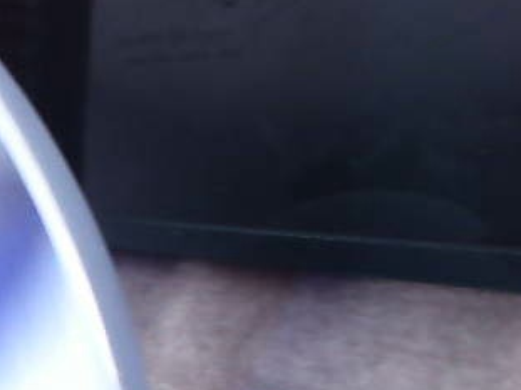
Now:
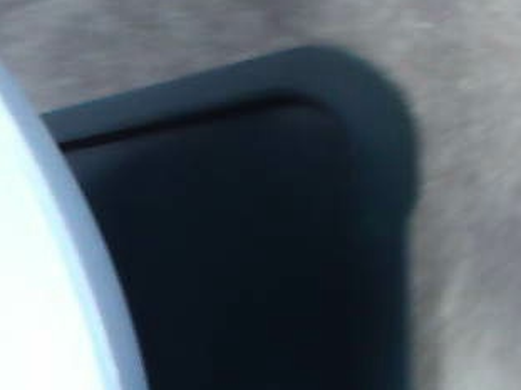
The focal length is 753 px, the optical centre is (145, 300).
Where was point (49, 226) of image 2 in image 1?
moved
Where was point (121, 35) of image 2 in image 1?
out of view
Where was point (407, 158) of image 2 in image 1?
out of view
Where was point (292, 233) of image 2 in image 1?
out of view
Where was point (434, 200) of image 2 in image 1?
out of view
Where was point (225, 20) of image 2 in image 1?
out of view
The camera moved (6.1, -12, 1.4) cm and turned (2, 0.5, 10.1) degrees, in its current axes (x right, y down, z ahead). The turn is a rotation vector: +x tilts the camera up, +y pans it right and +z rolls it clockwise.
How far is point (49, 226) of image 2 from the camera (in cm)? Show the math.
In image 1: it moved, so can't triangulate
Depth: about 10.1 cm
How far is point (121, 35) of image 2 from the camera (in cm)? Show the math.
In image 1: out of view, so can't triangulate
Depth: about 20.4 cm
